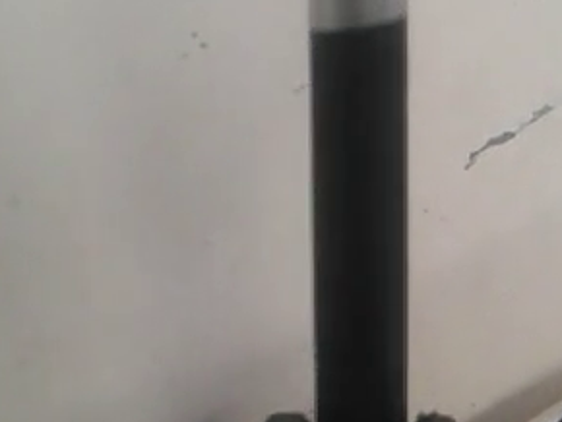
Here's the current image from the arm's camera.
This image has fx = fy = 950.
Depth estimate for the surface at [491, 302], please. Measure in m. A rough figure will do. Roughly 0.18 m.
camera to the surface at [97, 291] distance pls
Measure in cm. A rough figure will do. Its depth is about 12 cm.
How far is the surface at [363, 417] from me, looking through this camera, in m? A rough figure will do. 0.10 m from the camera.
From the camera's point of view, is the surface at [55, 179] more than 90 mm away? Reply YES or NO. YES.
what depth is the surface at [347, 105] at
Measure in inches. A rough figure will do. Approximately 4 in.
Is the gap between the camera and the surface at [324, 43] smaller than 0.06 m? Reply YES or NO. NO.
